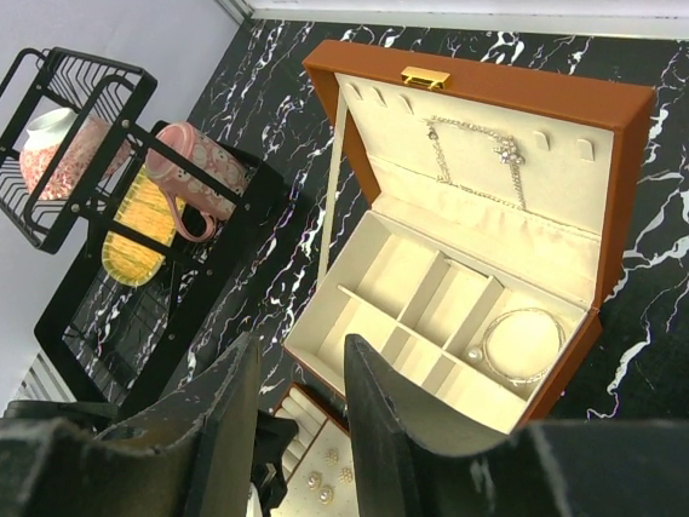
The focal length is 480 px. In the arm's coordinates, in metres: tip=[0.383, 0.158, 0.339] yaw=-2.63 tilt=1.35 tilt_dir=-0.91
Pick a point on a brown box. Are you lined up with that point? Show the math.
Brown box: at (497, 171)
Spot straight below the gripper: (514, 438)
Error right in the picture ≈ 0.046 m, ignoring height (the point only appears left of the landing spot because of the viewpoint)
Error up in the picture ≈ 0.162 m
Picture right, in the arm's axes = (cos(yaw), sin(yaw)) = (cos(-2.63), sin(-2.63)) = (-0.872, -0.490)
Picture up, in the arm's axes = (-sin(yaw), cos(yaw)) = (0.490, -0.872)
Move = error right × picture right + error up × picture up = 0.046 × (-0.872, -0.490) + 0.162 × (0.490, -0.872) = (0.039, -0.164) m
New position = tip + move = (0.383, 0.158) + (0.039, -0.164) = (0.422, -0.006) m
Length of the move = √(0.039² + (-0.164)²) = 0.169 m
Lined up (within 0.02 m)? 0.169 ≥ 0.02, so no
